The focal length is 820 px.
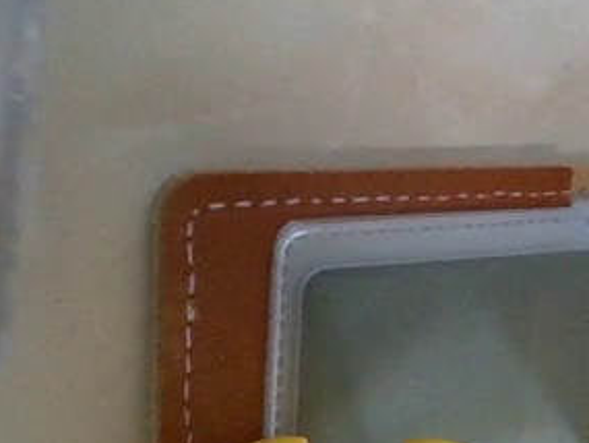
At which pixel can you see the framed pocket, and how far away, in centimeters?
(453, 350), 10.4 centimeters

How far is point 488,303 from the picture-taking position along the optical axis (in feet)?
0.344

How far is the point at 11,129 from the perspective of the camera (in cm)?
8.0

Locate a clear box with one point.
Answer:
(9,92)

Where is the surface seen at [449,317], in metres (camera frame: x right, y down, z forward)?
(0.020, 0.012, 0.103)

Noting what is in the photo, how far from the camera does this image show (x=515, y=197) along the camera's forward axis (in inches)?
4.13

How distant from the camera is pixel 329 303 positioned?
0.095 metres

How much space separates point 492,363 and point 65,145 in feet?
0.200

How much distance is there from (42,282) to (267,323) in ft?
0.080

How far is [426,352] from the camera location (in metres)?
0.102

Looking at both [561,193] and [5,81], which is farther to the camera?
[561,193]

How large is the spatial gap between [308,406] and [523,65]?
0.173 ft

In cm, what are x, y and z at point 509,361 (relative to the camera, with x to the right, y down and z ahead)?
(2.9, 1.9, 10.8)

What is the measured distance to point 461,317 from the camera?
0.104 m

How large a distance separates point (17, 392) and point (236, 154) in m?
0.034

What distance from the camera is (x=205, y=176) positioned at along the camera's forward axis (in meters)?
0.087

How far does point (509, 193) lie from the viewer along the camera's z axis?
105 mm

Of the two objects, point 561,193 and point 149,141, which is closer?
point 149,141
